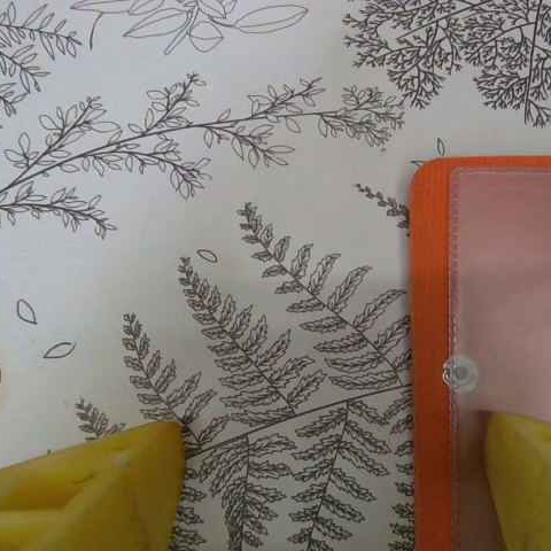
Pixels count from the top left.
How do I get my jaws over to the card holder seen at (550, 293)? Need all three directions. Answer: 51mm right, 23mm up, 23mm forward
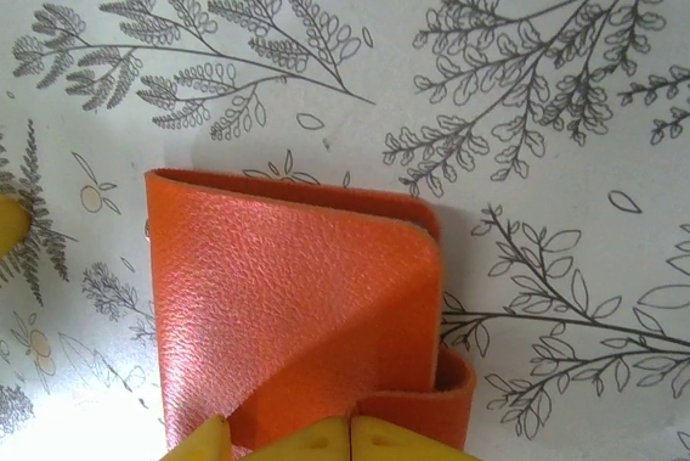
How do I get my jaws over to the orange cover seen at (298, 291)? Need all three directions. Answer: 10mm left, 27mm up, 13mm forward
